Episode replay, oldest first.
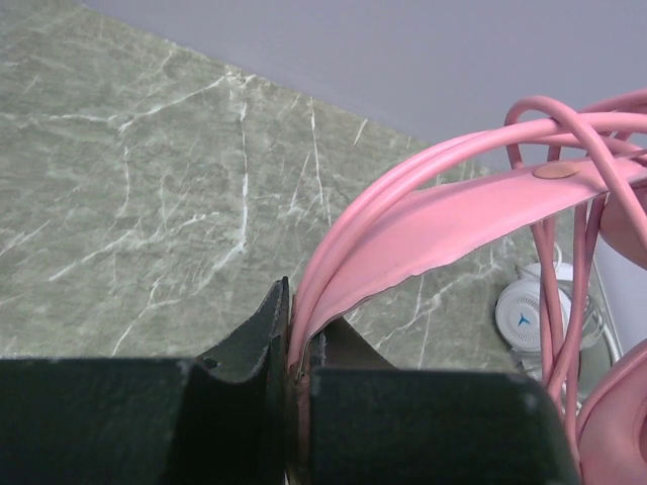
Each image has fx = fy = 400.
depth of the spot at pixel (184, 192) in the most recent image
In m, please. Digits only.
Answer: 0.43
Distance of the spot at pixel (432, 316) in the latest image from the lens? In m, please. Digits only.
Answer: 0.51
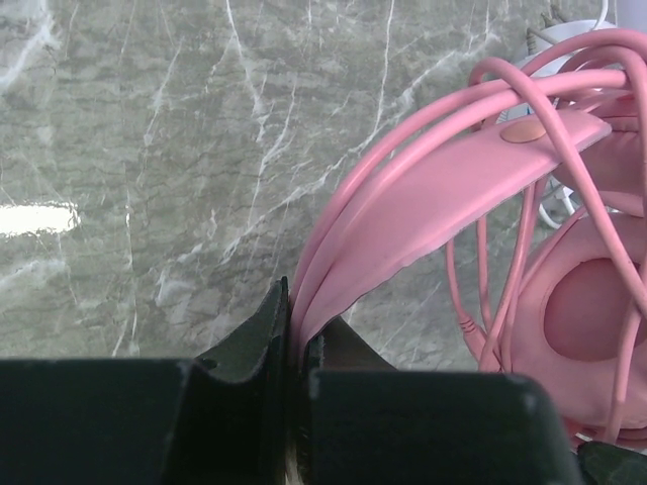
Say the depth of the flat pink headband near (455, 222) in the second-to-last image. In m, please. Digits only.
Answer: 0.10
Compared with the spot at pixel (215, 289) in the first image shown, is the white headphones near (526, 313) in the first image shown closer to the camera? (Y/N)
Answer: N
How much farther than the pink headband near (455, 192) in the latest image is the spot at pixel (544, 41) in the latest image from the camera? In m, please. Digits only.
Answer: 0.24
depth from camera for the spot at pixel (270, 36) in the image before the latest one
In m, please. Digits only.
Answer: 0.50
